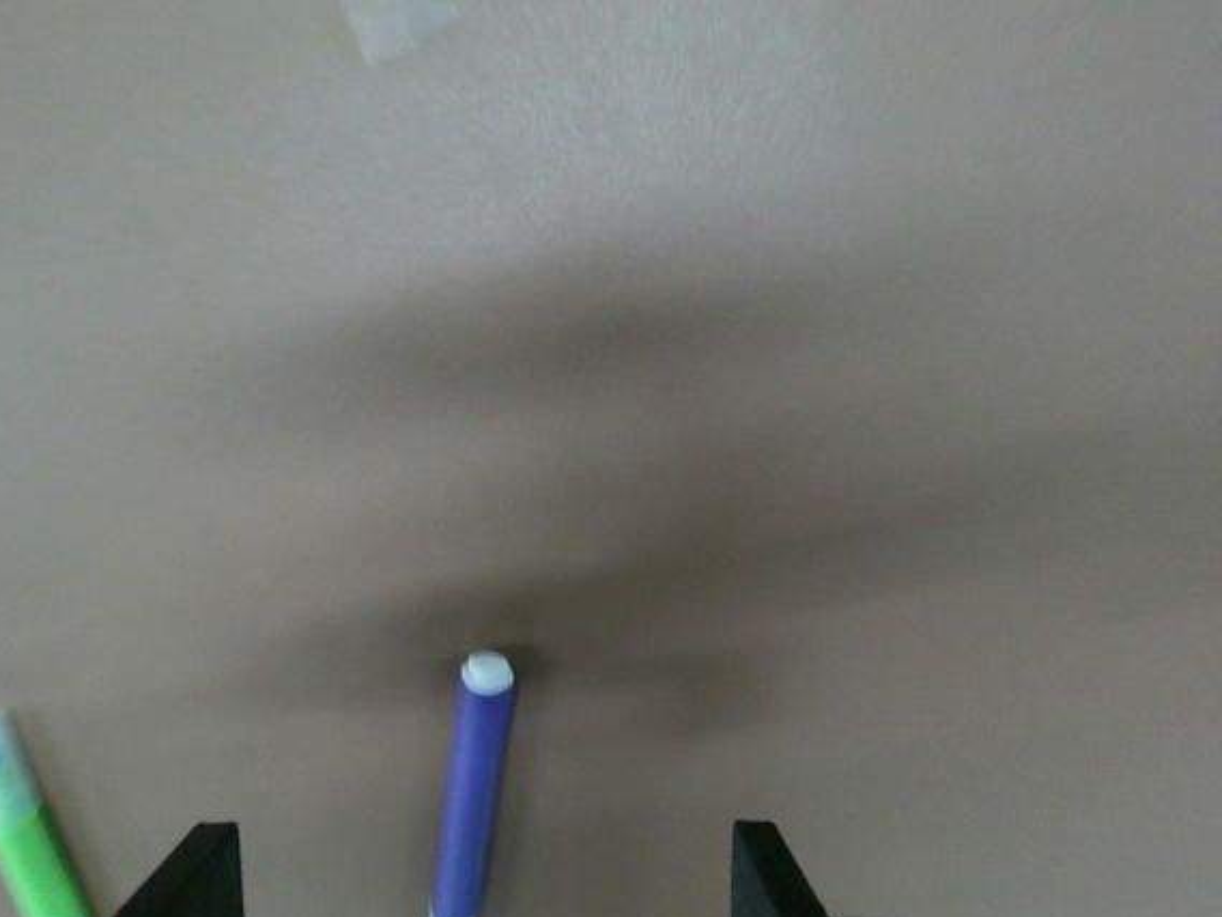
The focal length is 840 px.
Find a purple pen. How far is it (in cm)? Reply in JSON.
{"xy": [472, 829], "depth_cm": 25.2}
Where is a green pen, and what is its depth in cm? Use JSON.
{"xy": [18, 851], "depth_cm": 26.5}
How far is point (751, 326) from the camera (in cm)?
20.2
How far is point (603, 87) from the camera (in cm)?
18.6
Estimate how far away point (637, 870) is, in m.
0.265
